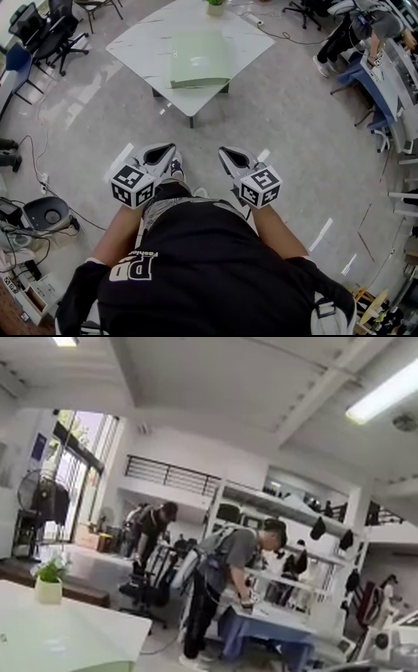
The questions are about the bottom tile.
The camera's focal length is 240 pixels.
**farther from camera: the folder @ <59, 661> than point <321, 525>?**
No

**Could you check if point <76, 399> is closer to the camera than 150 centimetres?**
No

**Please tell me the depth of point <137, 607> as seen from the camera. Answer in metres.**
Around 2.686 metres.

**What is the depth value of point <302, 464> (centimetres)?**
Looks like 336.9 centimetres.

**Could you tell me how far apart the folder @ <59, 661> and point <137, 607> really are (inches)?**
104.1 inches or so.

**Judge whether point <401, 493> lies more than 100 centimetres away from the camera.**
Yes

